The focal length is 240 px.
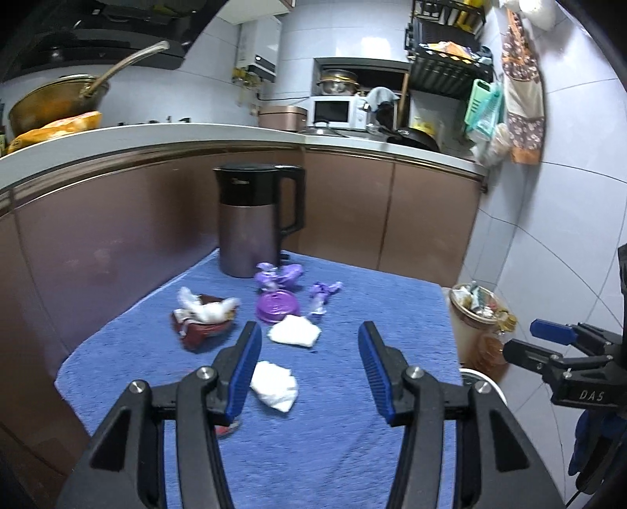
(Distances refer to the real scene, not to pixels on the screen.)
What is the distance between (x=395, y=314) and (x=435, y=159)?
85.4 centimetres

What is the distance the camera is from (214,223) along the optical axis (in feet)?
2.023

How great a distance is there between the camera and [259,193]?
0.466 metres

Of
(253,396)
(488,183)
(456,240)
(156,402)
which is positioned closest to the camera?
(156,402)

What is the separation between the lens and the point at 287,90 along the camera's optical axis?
1441 mm

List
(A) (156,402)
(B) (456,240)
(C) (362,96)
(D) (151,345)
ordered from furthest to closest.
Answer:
(C) (362,96), (B) (456,240), (D) (151,345), (A) (156,402)

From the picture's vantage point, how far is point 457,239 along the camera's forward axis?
1045mm

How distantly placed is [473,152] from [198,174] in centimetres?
99.9

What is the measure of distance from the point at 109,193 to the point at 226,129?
0.363 m

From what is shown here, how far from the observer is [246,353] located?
0.092 m

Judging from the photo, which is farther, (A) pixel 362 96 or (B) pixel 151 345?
(A) pixel 362 96

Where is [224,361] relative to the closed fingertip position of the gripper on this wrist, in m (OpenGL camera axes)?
(-0.033, -0.004, 0.046)

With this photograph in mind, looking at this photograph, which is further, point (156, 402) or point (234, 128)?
point (234, 128)

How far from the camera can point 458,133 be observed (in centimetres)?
114.3

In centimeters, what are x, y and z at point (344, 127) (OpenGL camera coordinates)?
(23.1, 92.2, -143.2)

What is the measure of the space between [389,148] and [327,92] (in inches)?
32.76

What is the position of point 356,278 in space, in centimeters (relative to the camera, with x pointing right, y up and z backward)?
(10.7, -3.6, -55.1)

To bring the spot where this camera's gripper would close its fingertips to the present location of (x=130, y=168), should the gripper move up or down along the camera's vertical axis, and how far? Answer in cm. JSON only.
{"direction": "up", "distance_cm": 20.8}

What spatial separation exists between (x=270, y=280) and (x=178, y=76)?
1.159 metres

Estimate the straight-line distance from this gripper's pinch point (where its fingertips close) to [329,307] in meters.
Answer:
0.326

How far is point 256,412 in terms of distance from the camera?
246mm

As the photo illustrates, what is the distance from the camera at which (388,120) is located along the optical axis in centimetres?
126.1

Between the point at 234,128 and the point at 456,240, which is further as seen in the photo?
the point at 456,240

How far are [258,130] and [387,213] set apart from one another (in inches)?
28.20

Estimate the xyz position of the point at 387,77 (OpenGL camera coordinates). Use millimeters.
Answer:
(571, 1376, -1319)

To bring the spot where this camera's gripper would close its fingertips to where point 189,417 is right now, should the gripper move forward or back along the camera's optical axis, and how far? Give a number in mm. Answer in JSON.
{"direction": "back", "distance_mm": 78}

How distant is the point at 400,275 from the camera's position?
1221 millimetres
